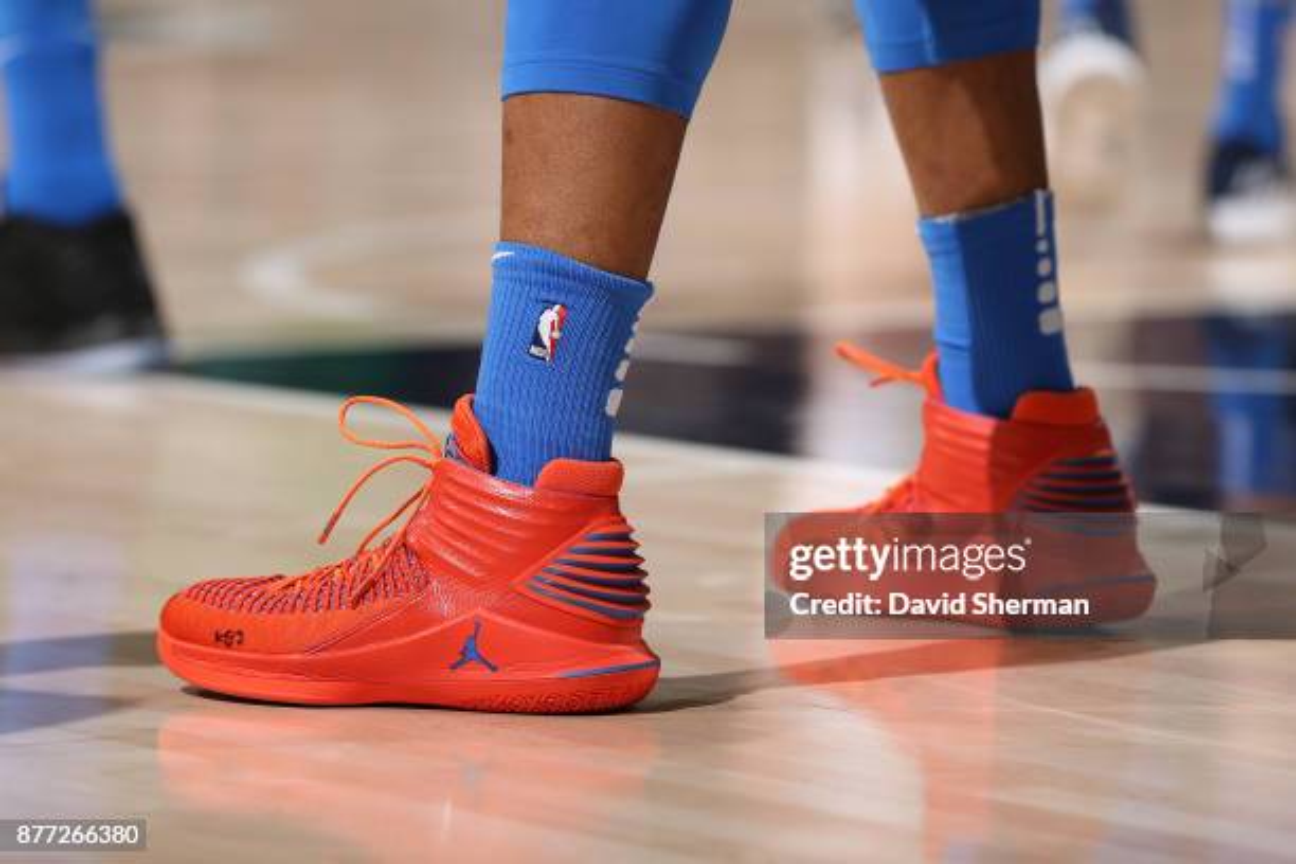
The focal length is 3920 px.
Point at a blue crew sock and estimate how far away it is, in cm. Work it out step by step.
Pixel: (553, 358)
Edge pixels: (534, 481), (568, 259)
Size in the image = sqrt((568 - 534)^2 + (481 - 259)^2) = 225 px
Real size ≈ 14.1 cm
Distance = focal length * real size / size in the image = 3920 * 14.1 / 225 = 245.7 cm
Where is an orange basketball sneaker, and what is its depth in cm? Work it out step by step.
Pixel: (441, 596)
Edge pixels: (157, 642), (640, 566)
Size in the image = sqrt((640 - 157)^2 + (642 - 566)^2) = 489 px
Real size ≈ 30.7 cm
Distance = focal length * real size / size in the image = 3920 * 30.7 / 489 = 246.1 cm
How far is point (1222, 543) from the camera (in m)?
2.81
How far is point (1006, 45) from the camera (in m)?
2.77
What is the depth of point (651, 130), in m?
2.45
